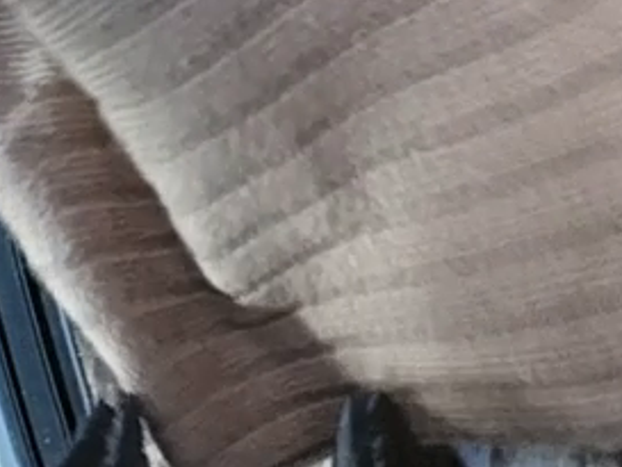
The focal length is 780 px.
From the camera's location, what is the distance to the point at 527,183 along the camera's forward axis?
0.246 ft

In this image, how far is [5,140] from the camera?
88 millimetres

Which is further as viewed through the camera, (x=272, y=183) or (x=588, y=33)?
(x=272, y=183)

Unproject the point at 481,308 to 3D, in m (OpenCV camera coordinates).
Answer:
(0.018, 0.008, 0.082)

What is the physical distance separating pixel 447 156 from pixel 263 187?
0.022 meters

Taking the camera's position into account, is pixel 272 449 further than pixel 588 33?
Yes

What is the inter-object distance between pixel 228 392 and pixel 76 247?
0.025 m

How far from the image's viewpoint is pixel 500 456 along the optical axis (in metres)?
0.087

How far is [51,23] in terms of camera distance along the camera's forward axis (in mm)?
86

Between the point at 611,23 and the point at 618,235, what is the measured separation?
0.064 ft

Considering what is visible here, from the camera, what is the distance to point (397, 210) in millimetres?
83

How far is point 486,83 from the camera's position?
74mm

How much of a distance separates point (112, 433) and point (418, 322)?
35 millimetres

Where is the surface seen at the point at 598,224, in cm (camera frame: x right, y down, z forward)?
(2.7, -0.1, 7.1)

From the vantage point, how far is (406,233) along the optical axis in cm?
8.4

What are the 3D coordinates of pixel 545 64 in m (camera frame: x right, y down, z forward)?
(0.022, -0.016, 0.071)

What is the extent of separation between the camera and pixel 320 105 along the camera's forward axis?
0.272ft

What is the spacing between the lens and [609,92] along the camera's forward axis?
0.068 m

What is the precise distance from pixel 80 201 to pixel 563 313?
0.056m
